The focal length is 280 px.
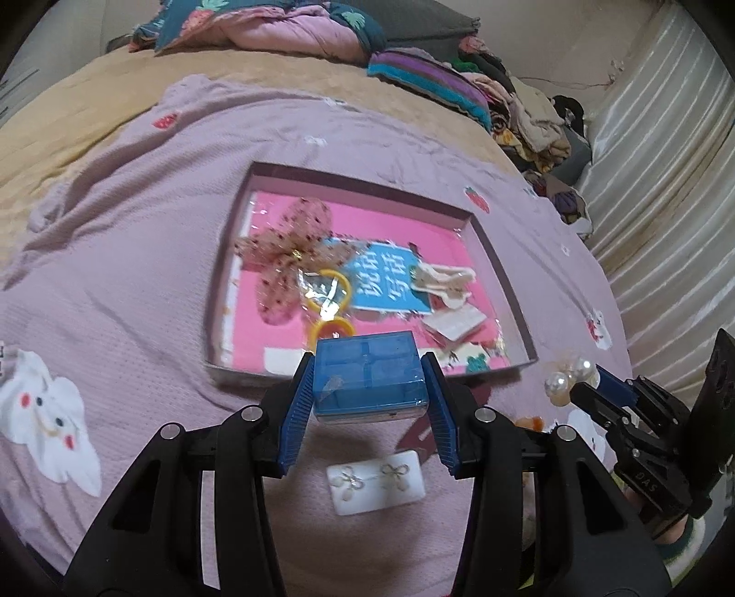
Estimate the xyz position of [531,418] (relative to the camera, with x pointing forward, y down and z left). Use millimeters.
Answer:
(250, 137, -180)

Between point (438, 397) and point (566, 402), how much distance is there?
6.00 inches

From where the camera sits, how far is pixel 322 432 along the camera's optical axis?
0.18 m

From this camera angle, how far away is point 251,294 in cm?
22.3

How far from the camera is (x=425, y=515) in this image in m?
0.17

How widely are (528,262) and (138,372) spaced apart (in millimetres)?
540

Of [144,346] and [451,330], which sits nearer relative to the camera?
[144,346]

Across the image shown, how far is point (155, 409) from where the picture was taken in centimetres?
14.2

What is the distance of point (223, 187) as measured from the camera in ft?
0.88

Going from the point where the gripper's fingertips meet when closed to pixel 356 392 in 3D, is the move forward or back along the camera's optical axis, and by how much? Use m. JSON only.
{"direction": "back", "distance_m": 0.035}

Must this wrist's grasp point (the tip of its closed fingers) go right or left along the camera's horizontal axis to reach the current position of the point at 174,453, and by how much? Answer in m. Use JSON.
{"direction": "left", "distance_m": 0.051}

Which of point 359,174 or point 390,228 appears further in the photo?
point 359,174

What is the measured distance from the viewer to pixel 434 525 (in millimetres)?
166

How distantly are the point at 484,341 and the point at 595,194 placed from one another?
1931 mm

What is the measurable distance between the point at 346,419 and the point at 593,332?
569 mm

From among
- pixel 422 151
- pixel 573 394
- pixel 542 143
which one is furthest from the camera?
pixel 542 143

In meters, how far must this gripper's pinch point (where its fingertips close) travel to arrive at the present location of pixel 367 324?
0.12

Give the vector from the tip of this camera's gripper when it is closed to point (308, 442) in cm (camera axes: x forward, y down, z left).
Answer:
(4.8, 7.1, 4.1)

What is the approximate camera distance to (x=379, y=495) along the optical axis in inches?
6.32

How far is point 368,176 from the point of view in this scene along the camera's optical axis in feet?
1.27

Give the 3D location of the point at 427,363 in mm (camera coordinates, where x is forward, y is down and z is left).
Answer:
(105, 27, -23)

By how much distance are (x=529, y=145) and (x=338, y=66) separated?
4.161ft

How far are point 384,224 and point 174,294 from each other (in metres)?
0.25

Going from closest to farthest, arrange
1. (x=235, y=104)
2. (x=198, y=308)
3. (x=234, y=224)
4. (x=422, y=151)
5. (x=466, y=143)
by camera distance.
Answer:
(x=198, y=308) < (x=234, y=224) < (x=235, y=104) < (x=422, y=151) < (x=466, y=143)

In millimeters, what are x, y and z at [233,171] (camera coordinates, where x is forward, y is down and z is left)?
(286, -143, 158)

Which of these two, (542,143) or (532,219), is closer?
(532,219)

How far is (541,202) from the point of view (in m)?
0.68
